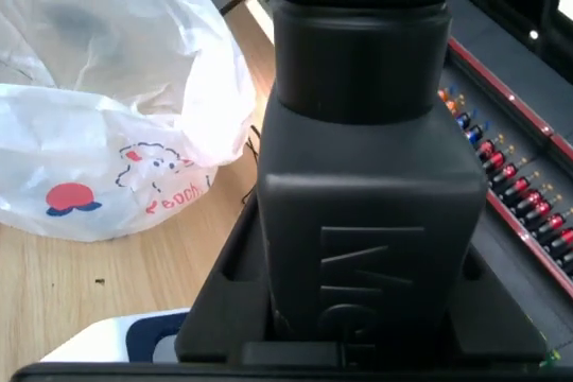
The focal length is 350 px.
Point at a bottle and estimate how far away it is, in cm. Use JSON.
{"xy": [543, 232], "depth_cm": 158.1}
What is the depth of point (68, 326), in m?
0.205
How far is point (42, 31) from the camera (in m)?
0.344
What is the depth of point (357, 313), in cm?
6.7
